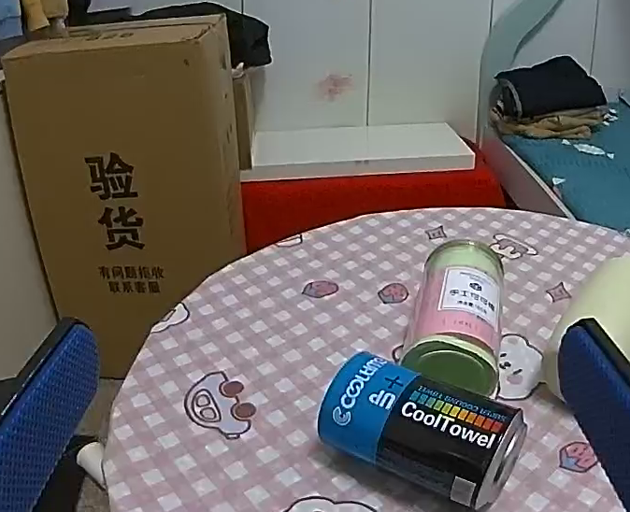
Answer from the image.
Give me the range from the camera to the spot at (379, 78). I'd say 176.6 cm.
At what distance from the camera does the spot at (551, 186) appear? I'd estimate 136.6 cm.
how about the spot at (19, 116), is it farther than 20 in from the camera yes
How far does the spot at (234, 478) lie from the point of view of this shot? Its depth is about 34.6 cm.
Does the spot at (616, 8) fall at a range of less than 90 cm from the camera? no
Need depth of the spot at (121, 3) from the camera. 152.9 cm, roughly.
